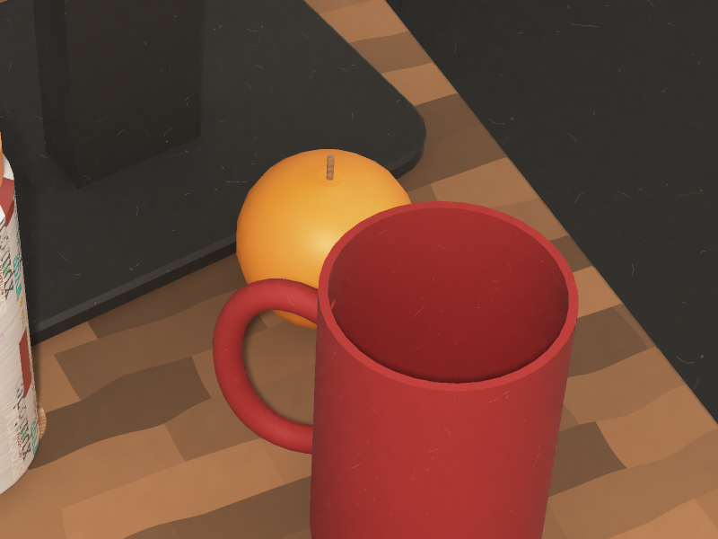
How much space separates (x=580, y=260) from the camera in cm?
84.5

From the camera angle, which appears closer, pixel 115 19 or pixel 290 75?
pixel 115 19

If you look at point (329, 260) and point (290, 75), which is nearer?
point (329, 260)

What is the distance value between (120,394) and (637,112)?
1565mm

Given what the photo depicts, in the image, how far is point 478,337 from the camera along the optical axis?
73.9cm

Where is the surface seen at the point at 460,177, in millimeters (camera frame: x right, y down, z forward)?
(40, -36, 875)

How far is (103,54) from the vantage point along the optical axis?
80.9 cm

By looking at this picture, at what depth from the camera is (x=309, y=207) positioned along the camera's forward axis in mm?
776

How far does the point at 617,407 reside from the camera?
0.795 metres

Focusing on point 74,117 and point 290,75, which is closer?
point 74,117

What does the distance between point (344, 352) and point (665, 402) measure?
18.2 centimetres

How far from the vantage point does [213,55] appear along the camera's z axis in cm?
90.3

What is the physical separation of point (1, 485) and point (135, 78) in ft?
0.553

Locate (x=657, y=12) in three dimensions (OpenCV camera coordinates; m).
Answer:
(0.324, -0.279, 2.411)

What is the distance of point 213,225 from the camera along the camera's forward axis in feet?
2.739

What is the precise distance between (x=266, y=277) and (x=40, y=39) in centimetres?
12.5

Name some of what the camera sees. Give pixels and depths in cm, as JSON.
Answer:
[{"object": "mug", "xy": [432, 326], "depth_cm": 74.0}]

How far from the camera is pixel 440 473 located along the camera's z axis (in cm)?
67.5
